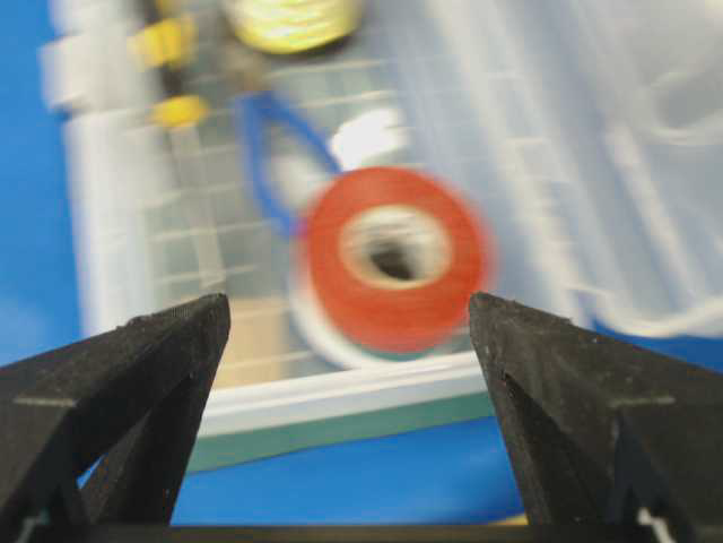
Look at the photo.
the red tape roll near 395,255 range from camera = 29 cm.
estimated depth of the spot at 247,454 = 33 cm.
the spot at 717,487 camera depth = 8 cm.
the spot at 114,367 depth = 10 cm.
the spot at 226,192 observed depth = 38 cm.
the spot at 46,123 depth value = 40 cm.
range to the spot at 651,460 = 8 cm.
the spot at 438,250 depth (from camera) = 29 cm.
